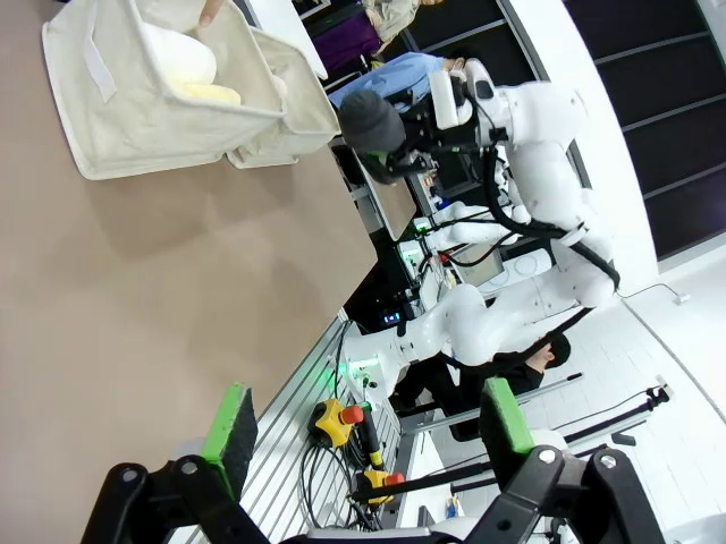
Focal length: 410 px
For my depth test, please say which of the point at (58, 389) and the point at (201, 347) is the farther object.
point at (201, 347)
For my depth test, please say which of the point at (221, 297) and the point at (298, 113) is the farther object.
point at (298, 113)
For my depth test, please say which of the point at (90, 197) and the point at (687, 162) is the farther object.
point at (687, 162)
